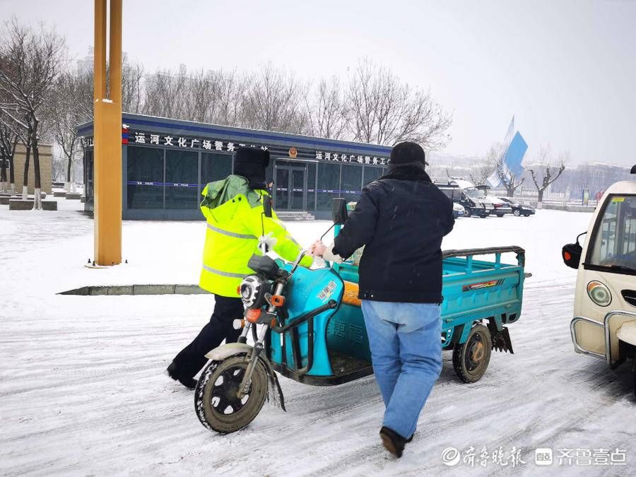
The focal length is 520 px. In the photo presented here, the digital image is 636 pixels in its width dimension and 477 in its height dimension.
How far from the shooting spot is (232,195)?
365 cm

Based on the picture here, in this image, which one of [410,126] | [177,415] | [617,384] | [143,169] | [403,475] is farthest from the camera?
[410,126]

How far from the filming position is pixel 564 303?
26.2ft

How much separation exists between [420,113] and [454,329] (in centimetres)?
3481

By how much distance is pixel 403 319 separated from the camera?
3.09 meters

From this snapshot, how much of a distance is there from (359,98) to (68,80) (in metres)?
20.4

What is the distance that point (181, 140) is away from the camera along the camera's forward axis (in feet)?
69.3

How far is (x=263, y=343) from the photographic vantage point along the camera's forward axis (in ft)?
10.9

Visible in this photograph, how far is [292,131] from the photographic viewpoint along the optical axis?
41281 millimetres

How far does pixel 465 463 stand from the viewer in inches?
123

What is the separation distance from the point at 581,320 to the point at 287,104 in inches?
1528

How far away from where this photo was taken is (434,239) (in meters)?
3.14

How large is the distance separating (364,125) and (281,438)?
1439 inches

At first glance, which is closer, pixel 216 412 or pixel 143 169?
pixel 216 412

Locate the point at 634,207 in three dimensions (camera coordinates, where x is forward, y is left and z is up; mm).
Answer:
(4594, -2813, 277)

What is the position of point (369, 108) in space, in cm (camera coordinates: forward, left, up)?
(3800, -377, 957)

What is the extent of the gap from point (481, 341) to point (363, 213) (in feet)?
7.37

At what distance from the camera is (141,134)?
20.2m

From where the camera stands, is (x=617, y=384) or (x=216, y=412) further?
(x=617, y=384)

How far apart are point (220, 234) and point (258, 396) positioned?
117 cm

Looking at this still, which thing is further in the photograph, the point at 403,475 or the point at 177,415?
the point at 177,415

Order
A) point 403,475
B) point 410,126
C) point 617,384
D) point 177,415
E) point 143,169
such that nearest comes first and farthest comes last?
point 403,475, point 177,415, point 617,384, point 143,169, point 410,126

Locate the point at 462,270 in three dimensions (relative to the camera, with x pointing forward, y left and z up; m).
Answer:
(5.12, -1.43, -0.32)
